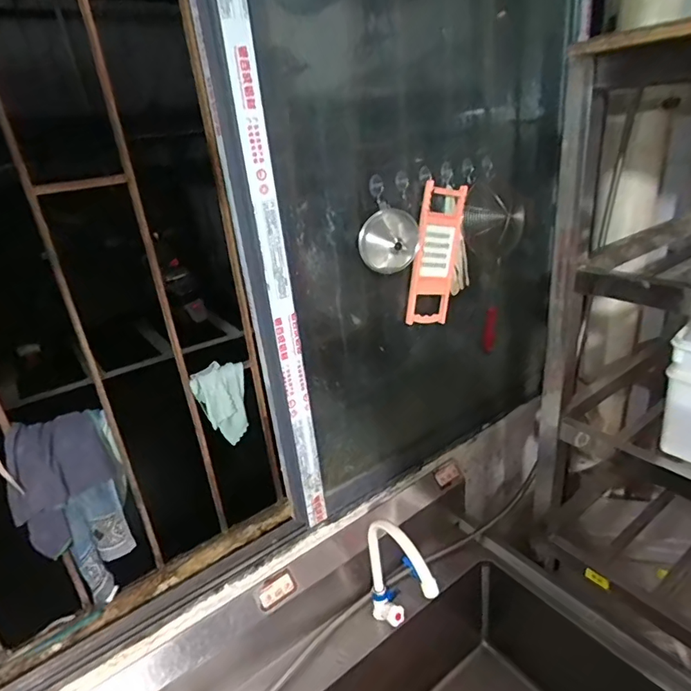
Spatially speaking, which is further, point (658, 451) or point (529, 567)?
point (529, 567)

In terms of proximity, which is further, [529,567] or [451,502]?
[451,502]

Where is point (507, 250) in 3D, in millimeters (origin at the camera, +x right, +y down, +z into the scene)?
(351, -205, 1037)

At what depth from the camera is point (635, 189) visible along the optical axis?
102.9 cm

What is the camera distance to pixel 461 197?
931mm

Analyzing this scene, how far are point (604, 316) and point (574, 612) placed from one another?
2.035 ft

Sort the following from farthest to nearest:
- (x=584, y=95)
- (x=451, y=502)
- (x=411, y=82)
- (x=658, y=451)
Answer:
(x=451, y=502), (x=411, y=82), (x=658, y=451), (x=584, y=95)

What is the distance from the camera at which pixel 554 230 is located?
112.3cm

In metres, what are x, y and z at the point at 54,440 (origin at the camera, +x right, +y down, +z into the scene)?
(-0.435, 0.142, 0.716)

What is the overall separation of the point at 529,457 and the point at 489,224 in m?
0.70

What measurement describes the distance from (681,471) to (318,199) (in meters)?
0.72

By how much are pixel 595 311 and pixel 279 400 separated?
0.74 meters

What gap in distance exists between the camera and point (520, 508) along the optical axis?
1331mm

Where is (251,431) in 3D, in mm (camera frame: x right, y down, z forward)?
(-200, 182, 1017)

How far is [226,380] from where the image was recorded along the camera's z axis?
2.857ft

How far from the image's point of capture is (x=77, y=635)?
817mm

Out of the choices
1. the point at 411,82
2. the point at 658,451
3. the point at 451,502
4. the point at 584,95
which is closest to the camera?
the point at 584,95

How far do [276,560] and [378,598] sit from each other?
0.716 feet

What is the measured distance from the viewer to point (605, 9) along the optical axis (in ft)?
3.17

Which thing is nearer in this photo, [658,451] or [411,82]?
[658,451]

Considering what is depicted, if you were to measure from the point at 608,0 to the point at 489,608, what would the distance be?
4.451ft

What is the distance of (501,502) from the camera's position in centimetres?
136.7

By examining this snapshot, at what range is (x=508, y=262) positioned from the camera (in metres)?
1.09
